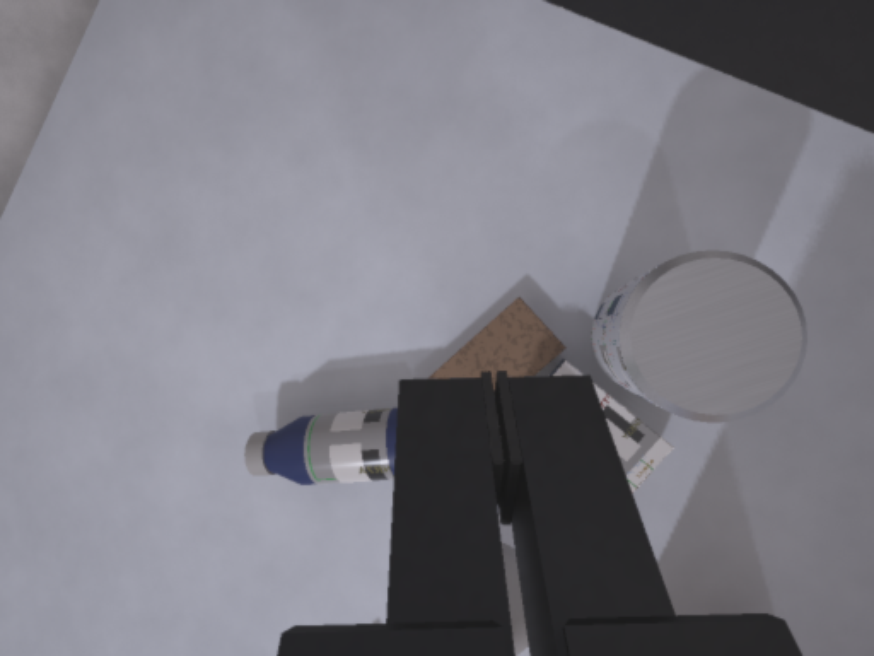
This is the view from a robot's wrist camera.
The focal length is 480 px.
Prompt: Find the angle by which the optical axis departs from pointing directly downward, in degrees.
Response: 11

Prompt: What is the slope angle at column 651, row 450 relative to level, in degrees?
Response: 0

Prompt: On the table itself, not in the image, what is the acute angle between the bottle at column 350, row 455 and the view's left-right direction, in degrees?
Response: 7

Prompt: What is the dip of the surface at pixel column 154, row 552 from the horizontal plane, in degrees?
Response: 0

